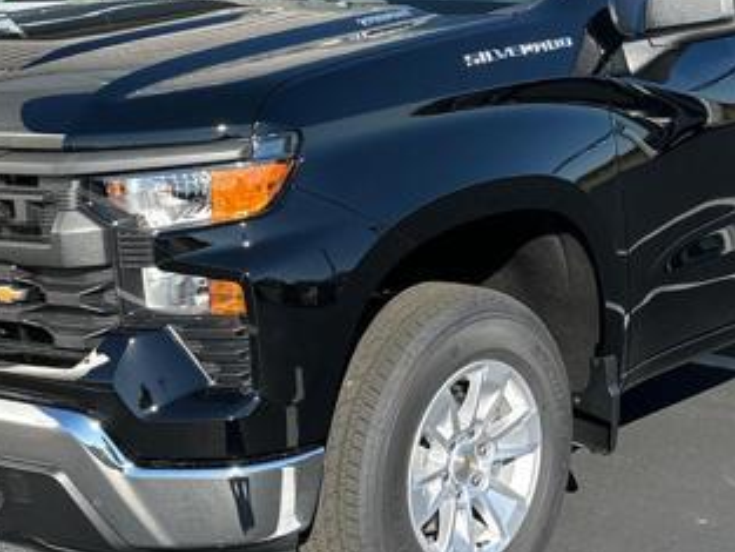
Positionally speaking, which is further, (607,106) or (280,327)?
(607,106)

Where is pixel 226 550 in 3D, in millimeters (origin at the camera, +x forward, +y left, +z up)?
(3027, 283, -553)

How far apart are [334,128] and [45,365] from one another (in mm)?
757

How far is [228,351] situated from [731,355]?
363 centimetres

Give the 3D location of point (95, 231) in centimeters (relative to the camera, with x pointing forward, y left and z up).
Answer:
(294, 54, 9)

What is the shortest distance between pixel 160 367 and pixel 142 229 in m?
0.28

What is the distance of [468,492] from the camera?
352 cm

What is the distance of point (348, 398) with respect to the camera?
10.4ft

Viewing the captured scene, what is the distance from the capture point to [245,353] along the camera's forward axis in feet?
9.68

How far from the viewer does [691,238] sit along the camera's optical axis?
13.2 ft

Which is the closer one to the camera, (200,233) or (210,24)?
(200,233)

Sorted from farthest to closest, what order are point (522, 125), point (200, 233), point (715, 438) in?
point (715, 438) > point (522, 125) > point (200, 233)

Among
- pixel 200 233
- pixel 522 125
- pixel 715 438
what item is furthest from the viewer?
pixel 715 438

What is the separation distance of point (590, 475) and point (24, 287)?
2291 millimetres

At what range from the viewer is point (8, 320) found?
3.06 meters

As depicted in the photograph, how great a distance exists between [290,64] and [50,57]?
0.58 meters

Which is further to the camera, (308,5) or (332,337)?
(308,5)

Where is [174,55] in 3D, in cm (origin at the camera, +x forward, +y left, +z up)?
(329, 43, 49)

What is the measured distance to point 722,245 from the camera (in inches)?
163

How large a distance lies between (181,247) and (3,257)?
387mm

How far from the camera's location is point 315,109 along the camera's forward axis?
10.0 feet

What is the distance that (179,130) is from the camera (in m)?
2.94

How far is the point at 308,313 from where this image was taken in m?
3.01
